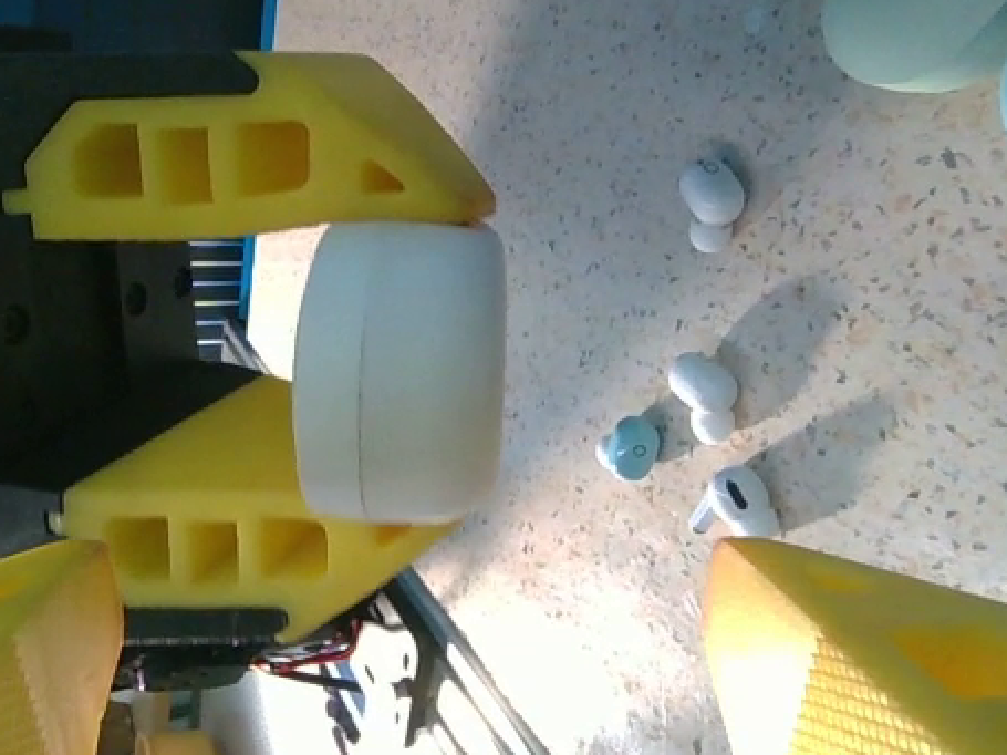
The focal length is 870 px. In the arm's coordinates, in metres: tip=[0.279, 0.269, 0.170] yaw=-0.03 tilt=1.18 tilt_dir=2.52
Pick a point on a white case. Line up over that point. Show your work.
White case: pixel (395, 364)
Going straight down, the gripper lands: right of the image
Error right in the image ≈ -0.009 m
Error up in the image ≈ 0.023 m
Image right, in the arm's axes = (cos(yaw), sin(yaw)) = (cos(-0.03), sin(-0.03)) = (1.000, -0.030)
Image up, in the arm's axes = (-sin(yaw), cos(yaw)) = (0.030, 1.000)
Move = error right × image right + error up × image up = -0.009 × (1.000, -0.030) + 0.023 × (0.030, 1.000) = (-0.008, 0.023) m
Target = tip + move = (0.279, 0.269) + (-0.008, 0.023) = (0.271, 0.292) m
Distance to move = √((-0.008)² + 0.023²) = 0.024 m
Already lined up (within 0.02 m)? 0.024 ≥ 0.02, so no
